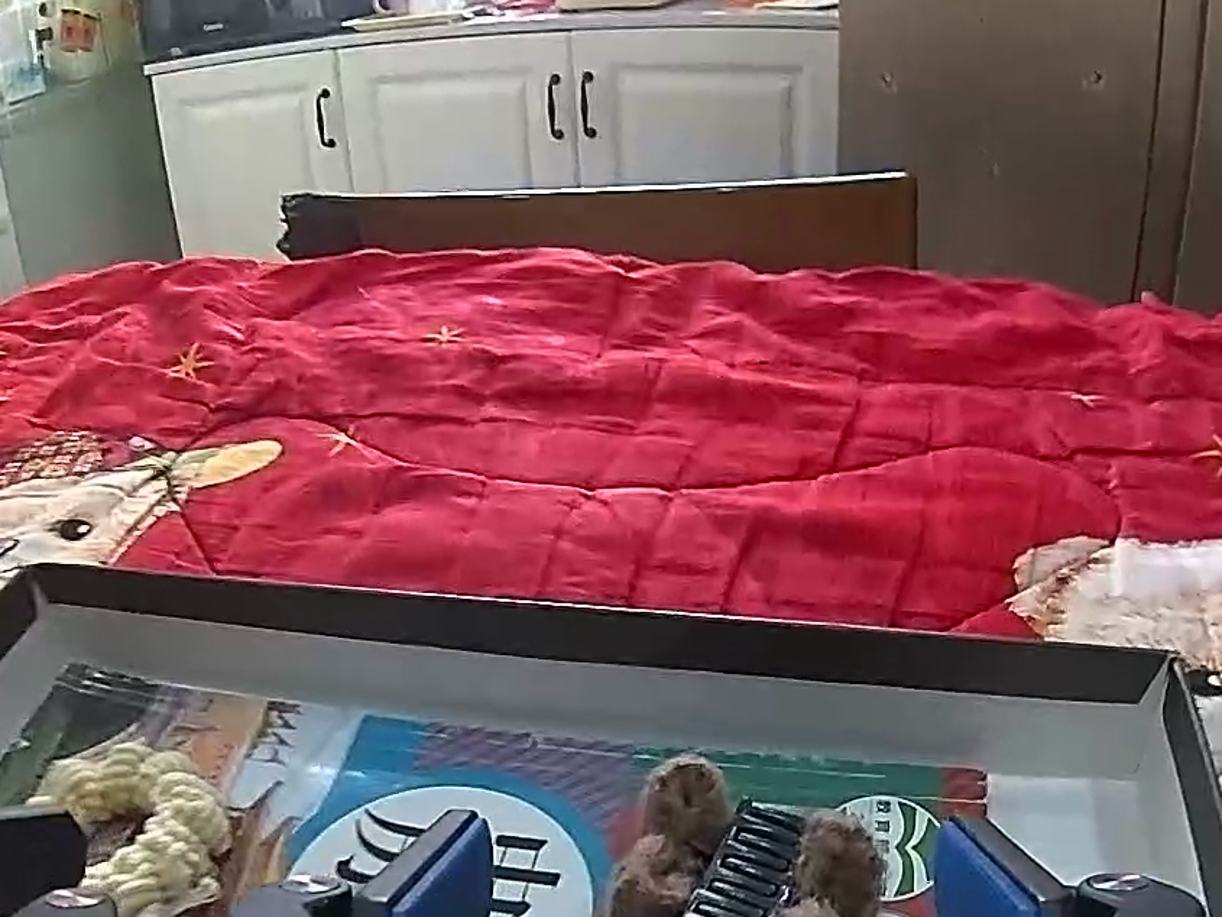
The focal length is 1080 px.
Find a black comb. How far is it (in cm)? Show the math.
Pixel: (746, 911)
Edge pixels: (713, 855), (792, 899)
Size in pixels = √((792 − 713)² + (899 − 855)²) = 90 px
Actual size ≈ 1.7 cm
Distance = focal length × actual size ÷ size in pixels = 1080 × 1.7 ÷ 90 = 20.4 cm
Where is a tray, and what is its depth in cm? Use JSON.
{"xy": [580, 629], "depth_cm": 25.8}
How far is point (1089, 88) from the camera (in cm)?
115.5
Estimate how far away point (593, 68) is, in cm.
161.2
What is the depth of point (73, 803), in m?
0.225
